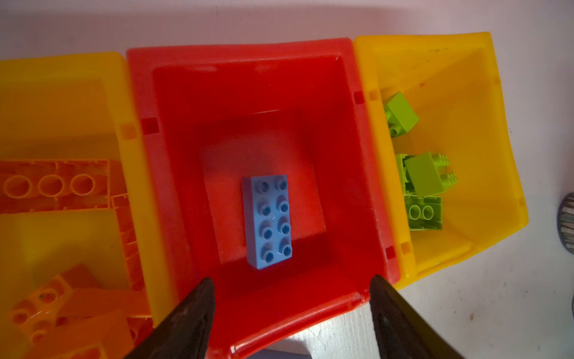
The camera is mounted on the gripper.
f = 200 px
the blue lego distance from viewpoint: 15.1 cm.
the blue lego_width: 3.5 cm.
